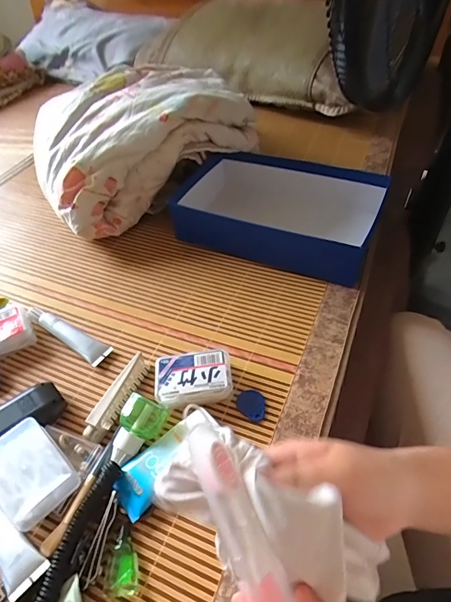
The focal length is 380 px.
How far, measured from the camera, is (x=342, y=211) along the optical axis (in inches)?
24.16

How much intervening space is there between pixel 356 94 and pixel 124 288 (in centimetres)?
39.4

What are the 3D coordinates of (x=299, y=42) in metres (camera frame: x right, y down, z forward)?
(0.135, -0.470, 0.696)

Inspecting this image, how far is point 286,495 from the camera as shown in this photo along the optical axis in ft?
0.679

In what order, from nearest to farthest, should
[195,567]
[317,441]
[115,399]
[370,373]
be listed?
[317,441], [195,567], [115,399], [370,373]

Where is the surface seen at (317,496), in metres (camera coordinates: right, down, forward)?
(0.050, 0.106, 0.208)

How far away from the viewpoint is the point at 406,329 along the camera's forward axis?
0.521 m

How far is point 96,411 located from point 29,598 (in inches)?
6.22

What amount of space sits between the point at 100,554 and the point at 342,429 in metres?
0.295

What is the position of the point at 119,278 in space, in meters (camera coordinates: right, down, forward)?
(-0.161, -0.034, 0.580)

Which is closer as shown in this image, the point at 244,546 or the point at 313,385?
the point at 244,546

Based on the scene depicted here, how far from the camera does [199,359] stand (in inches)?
17.02

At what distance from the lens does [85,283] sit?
0.572m

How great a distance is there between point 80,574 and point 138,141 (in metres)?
0.504

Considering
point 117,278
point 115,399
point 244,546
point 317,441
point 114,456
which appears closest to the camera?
point 244,546

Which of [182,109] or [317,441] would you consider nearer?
[317,441]

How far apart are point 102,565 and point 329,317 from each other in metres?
0.355

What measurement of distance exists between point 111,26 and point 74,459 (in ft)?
3.705

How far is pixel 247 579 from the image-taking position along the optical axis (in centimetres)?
21.2

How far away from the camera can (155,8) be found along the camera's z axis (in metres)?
1.142

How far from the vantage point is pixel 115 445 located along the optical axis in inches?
15.15

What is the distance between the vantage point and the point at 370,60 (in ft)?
1.248

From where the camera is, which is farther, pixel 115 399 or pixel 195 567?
pixel 115 399
